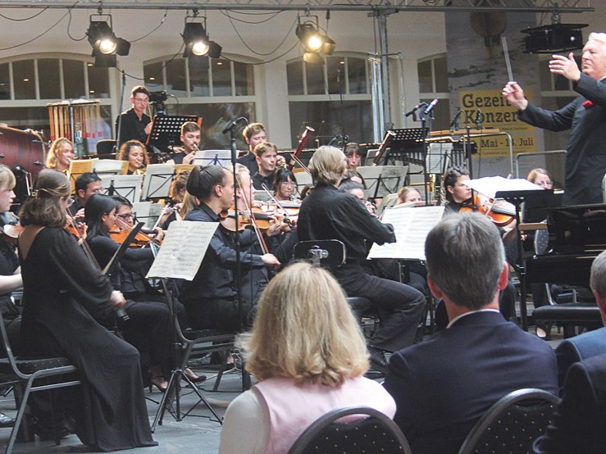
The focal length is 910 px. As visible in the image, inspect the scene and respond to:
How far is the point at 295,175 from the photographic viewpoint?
941cm

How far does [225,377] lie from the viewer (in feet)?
21.1

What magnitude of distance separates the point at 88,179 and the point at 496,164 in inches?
372

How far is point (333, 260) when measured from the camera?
5.29 m

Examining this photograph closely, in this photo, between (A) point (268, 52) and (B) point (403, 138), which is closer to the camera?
(B) point (403, 138)

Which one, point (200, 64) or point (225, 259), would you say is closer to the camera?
point (225, 259)

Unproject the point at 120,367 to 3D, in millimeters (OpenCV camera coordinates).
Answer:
(-861, 665, 4273)

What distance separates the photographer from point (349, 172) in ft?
26.9

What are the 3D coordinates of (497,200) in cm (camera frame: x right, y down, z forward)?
(157, -22, 735)

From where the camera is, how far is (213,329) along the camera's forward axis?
16.7 feet

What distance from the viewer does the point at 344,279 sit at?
5.57 meters

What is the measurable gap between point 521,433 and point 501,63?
13.6 m

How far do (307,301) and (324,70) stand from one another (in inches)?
533

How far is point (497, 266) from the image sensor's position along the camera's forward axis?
87.8 inches

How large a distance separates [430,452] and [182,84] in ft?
42.4

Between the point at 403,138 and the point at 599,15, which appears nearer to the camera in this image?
the point at 403,138

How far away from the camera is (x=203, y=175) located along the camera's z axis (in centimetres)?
544

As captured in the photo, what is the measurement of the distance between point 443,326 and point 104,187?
363 cm

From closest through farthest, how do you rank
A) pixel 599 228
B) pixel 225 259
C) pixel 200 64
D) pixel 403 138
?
pixel 599 228 → pixel 225 259 → pixel 403 138 → pixel 200 64

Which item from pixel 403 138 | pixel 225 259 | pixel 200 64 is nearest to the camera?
pixel 225 259

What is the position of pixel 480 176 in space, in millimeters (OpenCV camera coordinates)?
(2757, -785, 14142)

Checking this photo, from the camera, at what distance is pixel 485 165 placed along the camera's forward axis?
1466 cm

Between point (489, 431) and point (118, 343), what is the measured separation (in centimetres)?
268
